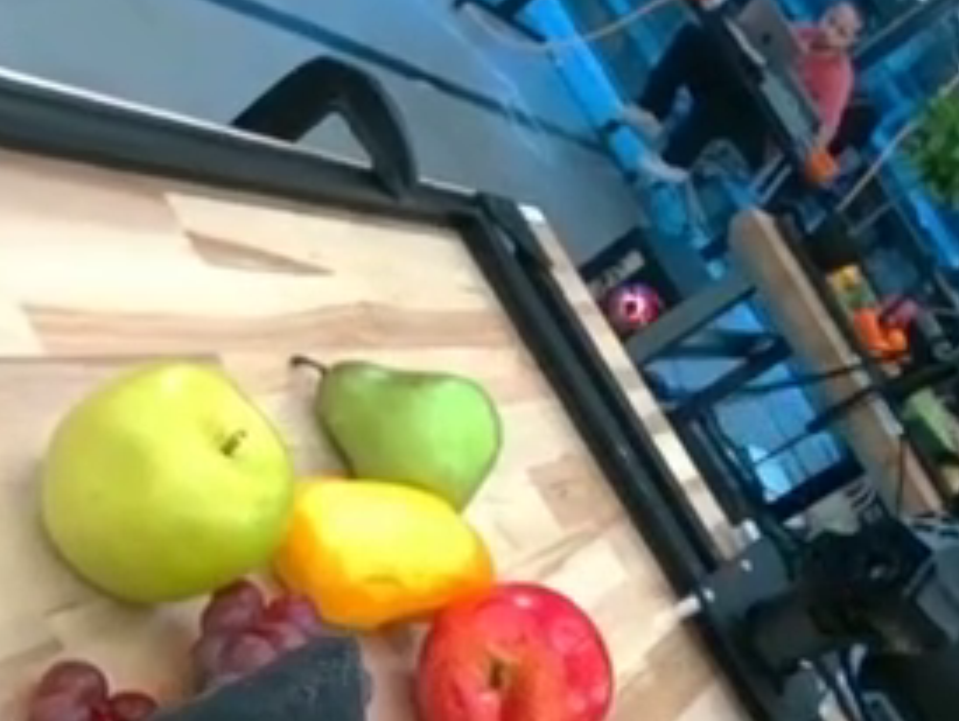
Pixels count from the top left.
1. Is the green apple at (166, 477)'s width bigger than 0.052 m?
Yep
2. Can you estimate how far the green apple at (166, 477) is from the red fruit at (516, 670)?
About 16.2 cm
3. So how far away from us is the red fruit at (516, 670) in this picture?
About 45.5 cm
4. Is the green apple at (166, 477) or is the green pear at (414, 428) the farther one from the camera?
The green pear
